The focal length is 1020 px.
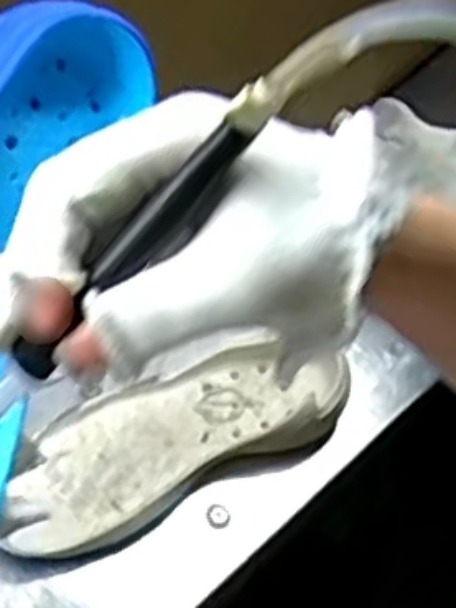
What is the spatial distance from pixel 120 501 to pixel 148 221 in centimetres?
44.3

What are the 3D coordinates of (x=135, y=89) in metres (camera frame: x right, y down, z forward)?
(-0.038, -0.087, 0.432)

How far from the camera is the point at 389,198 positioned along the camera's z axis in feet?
0.961

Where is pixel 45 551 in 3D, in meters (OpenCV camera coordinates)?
(-0.122, 0.165, 0.664)

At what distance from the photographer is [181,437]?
0.739 metres

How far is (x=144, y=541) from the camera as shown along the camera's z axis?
28.89 inches

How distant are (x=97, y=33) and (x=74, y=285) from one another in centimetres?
16.3

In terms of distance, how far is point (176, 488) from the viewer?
711 mm

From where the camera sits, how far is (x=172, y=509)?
28.16 inches

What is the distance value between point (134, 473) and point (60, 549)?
81mm

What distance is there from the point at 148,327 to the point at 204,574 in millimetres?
466

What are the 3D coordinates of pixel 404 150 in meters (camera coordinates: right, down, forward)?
(0.153, -0.132, 0.940)

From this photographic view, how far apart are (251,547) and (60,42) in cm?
42.3

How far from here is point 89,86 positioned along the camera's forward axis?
16.93 inches

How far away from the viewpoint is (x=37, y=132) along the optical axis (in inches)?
16.15

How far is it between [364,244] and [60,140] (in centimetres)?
16.9

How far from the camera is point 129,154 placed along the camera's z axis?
30.2cm

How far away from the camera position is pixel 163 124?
1.024 ft
